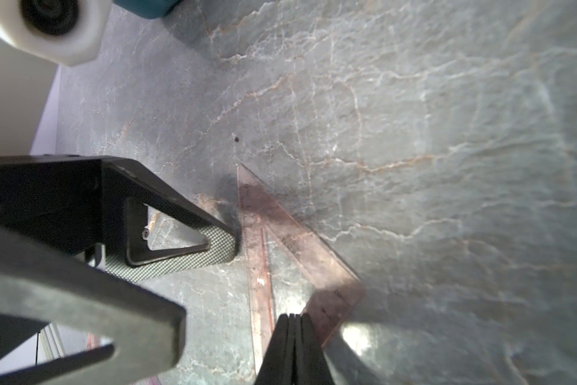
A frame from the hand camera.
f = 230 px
Q: tool tip to the brownish triangle ruler @ (338, 294), in tool frame
(in mm) Answer in a sentence.
A: 19 mm right, 14 mm up and 5 mm forward to get there.
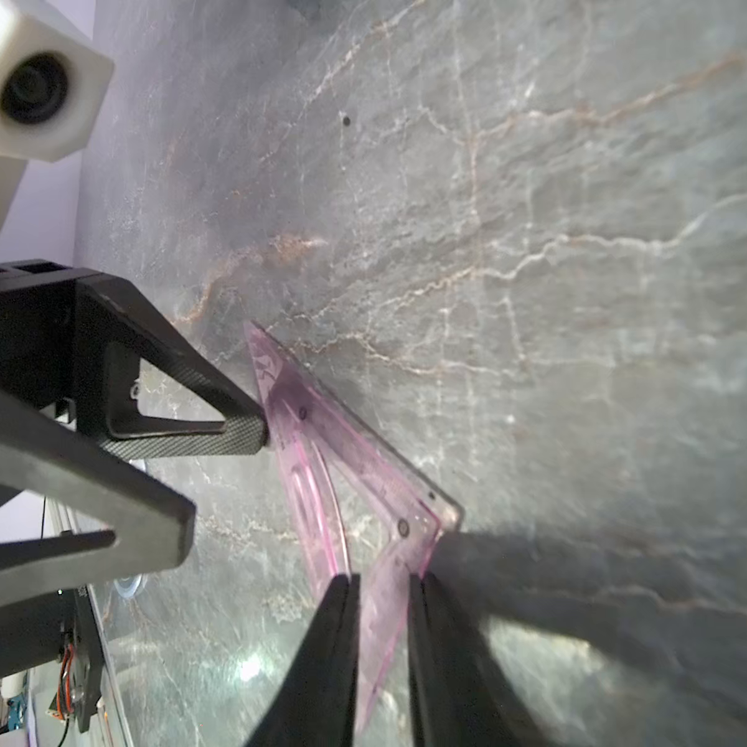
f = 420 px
Q: tool tip to the pinkish triangle ruler @ (317, 434), in tool frame
(in mm) Answer in a sentence.
A: 21 mm left, 8 mm up and 49 mm forward to get there.
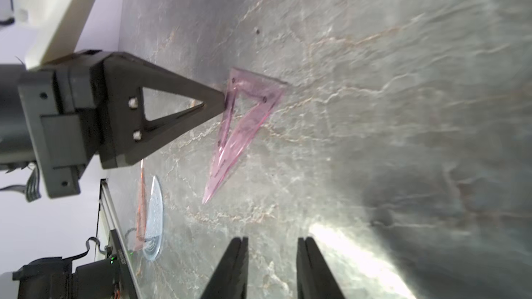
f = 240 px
Q: tool tip to the pink triangle ruler @ (261, 88), in tool frame
(in mm) Answer in a sentence.
A: 6 mm left, 28 mm up and 96 mm forward to get there.
